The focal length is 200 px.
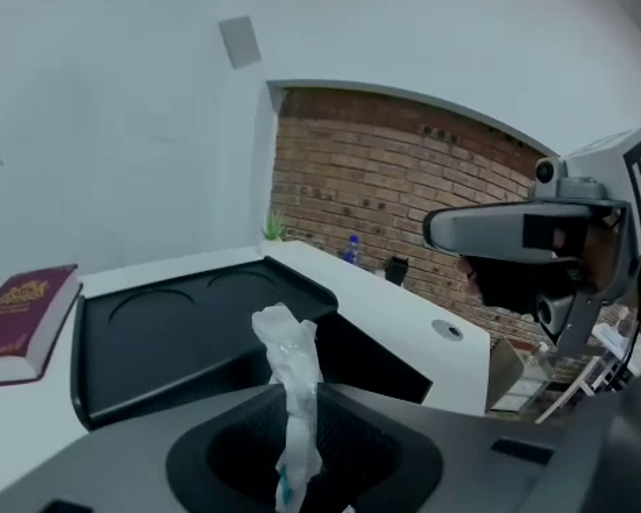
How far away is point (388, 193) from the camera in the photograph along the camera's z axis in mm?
1145

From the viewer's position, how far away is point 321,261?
61.3 cm

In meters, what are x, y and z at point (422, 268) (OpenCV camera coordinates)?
(0.639, 0.065, 1.235)

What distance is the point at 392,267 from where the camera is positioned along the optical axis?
1.157 meters

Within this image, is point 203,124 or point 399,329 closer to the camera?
point 399,329

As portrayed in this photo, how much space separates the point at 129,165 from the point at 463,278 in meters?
1.743

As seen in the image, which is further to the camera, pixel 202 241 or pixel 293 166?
pixel 293 166

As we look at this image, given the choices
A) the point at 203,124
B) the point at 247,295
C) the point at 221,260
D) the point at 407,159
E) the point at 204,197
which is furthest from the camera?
the point at 407,159

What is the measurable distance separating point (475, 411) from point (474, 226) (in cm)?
28.0

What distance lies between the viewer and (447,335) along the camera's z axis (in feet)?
1.236

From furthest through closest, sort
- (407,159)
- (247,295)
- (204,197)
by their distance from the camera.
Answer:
(407,159)
(204,197)
(247,295)

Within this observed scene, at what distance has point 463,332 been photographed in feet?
1.315

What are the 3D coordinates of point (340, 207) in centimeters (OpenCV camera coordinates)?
(12.1, -28.9, 121.2)

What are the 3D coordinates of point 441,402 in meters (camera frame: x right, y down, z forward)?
(0.171, 0.191, 0.220)

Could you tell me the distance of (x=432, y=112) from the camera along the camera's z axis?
0.968 metres

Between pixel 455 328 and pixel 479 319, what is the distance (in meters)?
1.225

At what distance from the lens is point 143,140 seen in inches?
20.77

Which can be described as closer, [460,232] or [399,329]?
[460,232]

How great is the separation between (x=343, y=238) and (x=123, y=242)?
1.096m

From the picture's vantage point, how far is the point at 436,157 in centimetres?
103.9

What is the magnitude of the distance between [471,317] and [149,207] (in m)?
1.927

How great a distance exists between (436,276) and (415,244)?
261 millimetres

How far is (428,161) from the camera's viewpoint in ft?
3.457
